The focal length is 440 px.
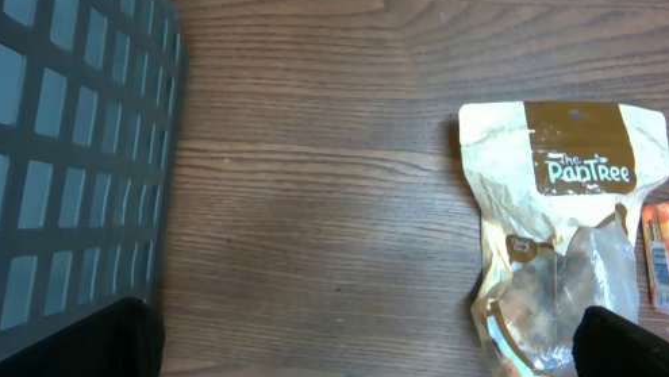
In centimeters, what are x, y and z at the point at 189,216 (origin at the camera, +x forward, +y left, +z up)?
(33.9, 10.8, -2.1)

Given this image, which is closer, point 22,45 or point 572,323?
point 22,45

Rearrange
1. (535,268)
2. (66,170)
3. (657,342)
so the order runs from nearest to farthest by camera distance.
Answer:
(657,342) < (66,170) < (535,268)

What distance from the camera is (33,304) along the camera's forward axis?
0.606 ft

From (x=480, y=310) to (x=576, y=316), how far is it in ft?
0.191

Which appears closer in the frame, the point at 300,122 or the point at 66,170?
the point at 66,170

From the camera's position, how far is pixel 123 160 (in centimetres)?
25.0

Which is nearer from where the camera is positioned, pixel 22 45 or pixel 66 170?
pixel 22 45

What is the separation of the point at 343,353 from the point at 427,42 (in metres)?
0.241

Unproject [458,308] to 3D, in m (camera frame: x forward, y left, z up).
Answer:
(0.315, -0.090, -0.087)

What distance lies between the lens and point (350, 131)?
0.333m

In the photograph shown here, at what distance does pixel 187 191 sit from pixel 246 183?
0.151 ft

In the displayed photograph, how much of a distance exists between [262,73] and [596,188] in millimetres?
250

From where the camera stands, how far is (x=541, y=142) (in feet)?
0.905

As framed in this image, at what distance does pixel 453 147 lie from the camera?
0.324m

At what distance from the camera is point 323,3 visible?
1.125 feet

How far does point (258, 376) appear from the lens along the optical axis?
0.325 m

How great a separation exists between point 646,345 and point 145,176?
27.5 centimetres

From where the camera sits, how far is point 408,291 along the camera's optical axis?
32.0cm

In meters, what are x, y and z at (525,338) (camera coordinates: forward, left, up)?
(0.268, -0.119, -0.093)

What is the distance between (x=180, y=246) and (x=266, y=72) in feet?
0.485

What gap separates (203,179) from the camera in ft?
1.118

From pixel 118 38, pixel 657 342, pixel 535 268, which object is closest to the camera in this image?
pixel 657 342
